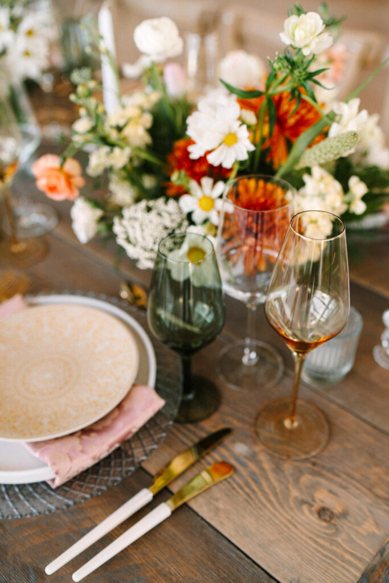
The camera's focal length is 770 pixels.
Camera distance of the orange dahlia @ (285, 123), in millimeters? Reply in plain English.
The distance between the lens and the orange dahlia @ (285, 123) is 833 mm.
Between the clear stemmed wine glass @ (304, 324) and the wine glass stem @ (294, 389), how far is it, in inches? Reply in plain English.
The vector from the wine glass stem @ (294, 389) to the clear stemmed wine glass @ (304, 324) has a length of 3.2 in.
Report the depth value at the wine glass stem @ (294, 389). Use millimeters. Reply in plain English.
From the lens, the wine glass stem @ (294, 389) is about 761 mm away.
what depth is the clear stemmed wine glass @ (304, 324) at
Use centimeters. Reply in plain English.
Along the camera's viewing axis, the clear stemmed wine glass @ (304, 324) is 71.4 cm out.
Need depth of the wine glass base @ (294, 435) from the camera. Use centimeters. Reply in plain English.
Relative to the camera, the wine glass base @ (294, 435) sits at a depth of 78.7 cm.
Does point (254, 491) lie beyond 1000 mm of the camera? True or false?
False.
